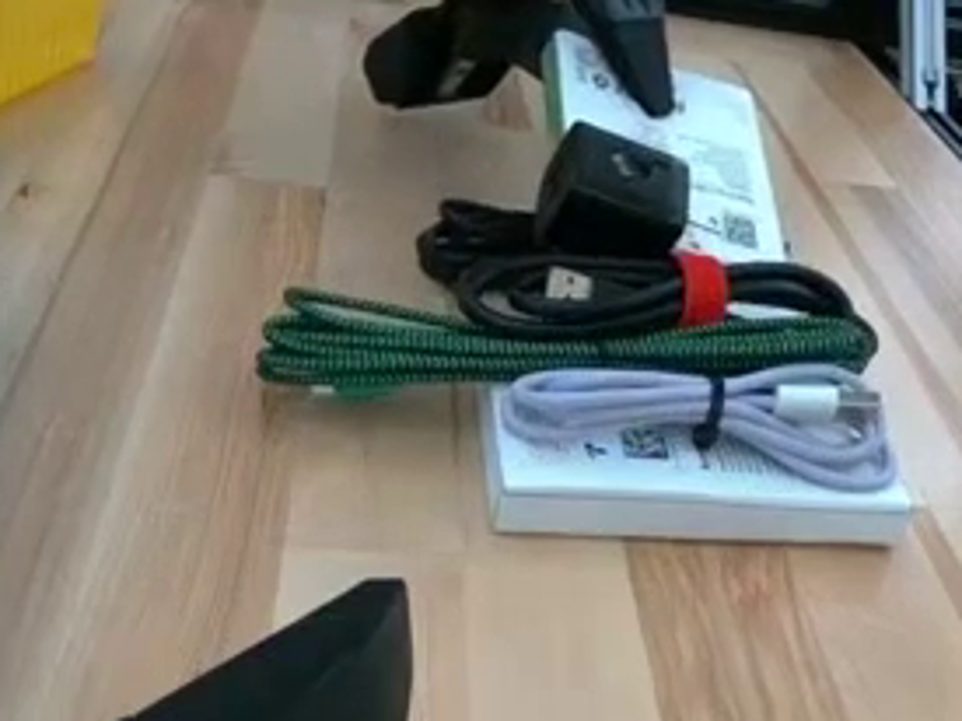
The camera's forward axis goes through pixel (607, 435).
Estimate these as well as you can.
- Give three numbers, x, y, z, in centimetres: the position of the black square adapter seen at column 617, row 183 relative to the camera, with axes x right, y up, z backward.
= 0.3, 8.4, -38.0
